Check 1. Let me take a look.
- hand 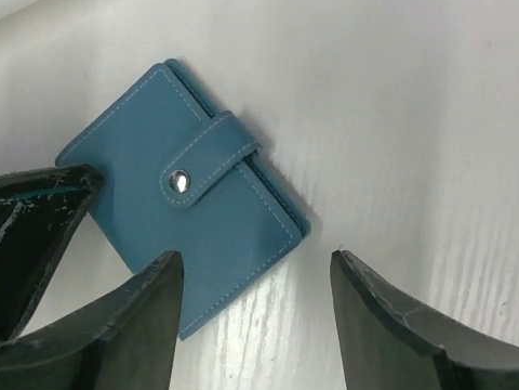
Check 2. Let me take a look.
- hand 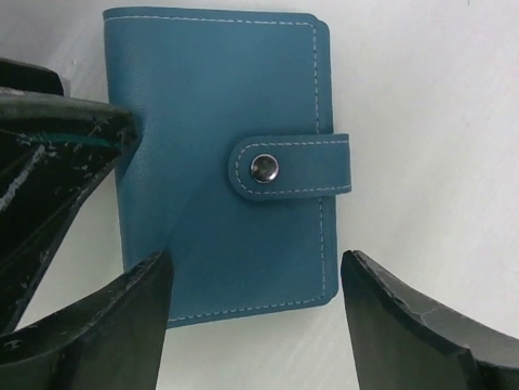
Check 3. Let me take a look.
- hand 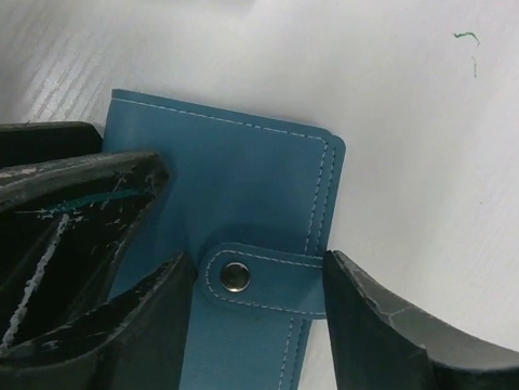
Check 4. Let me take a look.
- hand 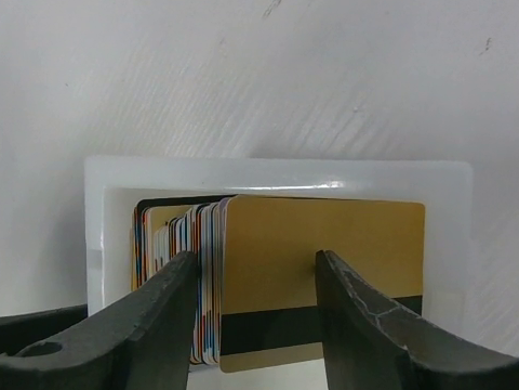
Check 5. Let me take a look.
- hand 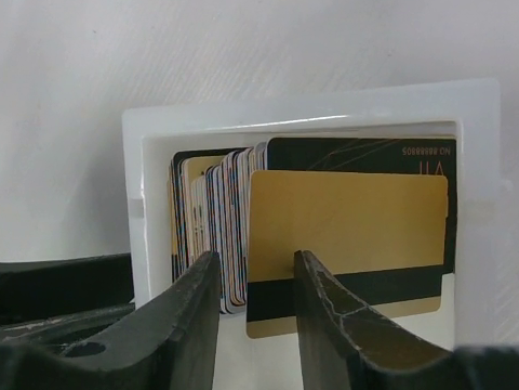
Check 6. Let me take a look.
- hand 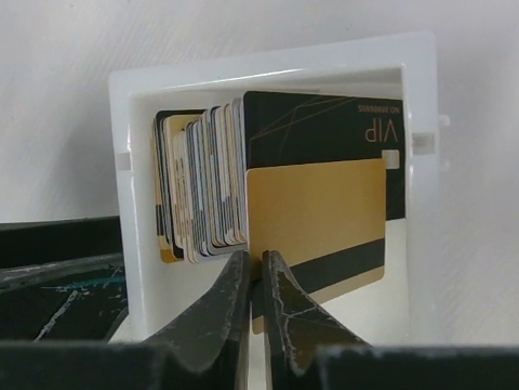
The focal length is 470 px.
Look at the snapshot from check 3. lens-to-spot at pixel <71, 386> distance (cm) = 5.5
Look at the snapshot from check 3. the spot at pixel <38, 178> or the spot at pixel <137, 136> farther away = spot at pixel <137, 136>
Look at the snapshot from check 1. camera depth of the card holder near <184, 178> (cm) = 20.6
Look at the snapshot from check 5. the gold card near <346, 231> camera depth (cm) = 15.3
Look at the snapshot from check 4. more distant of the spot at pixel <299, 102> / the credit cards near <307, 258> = spot at pixel <299, 102>
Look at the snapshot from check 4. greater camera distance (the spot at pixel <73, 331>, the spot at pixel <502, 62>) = spot at pixel <502, 62>
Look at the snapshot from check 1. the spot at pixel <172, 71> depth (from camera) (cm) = 21.4
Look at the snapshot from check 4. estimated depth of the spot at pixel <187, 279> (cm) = 11.9
